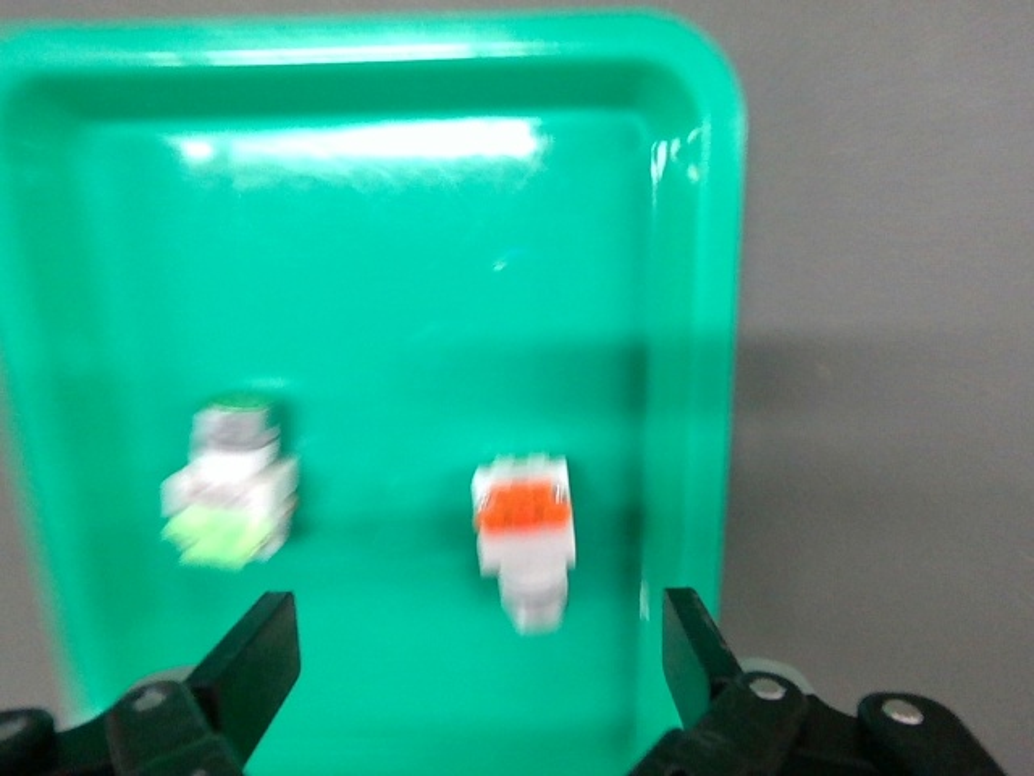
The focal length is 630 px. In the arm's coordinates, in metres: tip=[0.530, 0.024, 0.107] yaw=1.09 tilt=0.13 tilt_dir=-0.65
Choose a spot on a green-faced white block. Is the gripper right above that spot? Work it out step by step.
Green-faced white block: at (231, 487)
Spot straight below the gripper: (499, 514)
Error right in the picture ≈ -0.102 m
Error up in the picture ≈ 0.012 m
Picture right, in the arm's axes = (cos(yaw), sin(yaw)) = (cos(1.09), sin(1.09)) = (0.462, 0.887)
Picture up, in the arm's axes = (-sin(yaw), cos(yaw)) = (-0.887, 0.462)
Move = error right · picture right + error up · picture up = -0.102 · (0.462, 0.887) + 0.012 · (-0.887, 0.462) = (-0.058, -0.085) m
Goal = tip + move = (0.530, 0.024) + (-0.058, -0.085) = (0.472, -0.061) m
Distance to move = √((-0.058)² + (-0.085)²) = 0.103 m
Lined up (within 0.02 m)? 0.103 ≥ 0.02, so no
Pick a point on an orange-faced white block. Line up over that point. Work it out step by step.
Orange-faced white block: at (525, 534)
Spot straight below the gripper: (499, 514)
Error right in the picture ≈ 0.010 m
Error up in the picture ≈ -0.008 m
Picture right, in the arm's axes = (cos(yaw), sin(yaw)) = (cos(1.09), sin(1.09)) = (0.462, 0.887)
Picture up, in the arm's axes = (-sin(yaw), cos(yaw)) = (-0.887, 0.462)
Move = error right · picture right + error up · picture up = 0.010 · (0.462, 0.887) + (-0.008) · (-0.887, 0.462) = (0.012, 0.005) m
Goal = tip + move = (0.530, 0.024) + (0.012, 0.005) = (0.542, 0.029) m
Distance to move = √(0.012² + 0.005²) = 0.013 m
Lined up to begin with (within 0.02 m)? 0.013 < 0.02, so yes
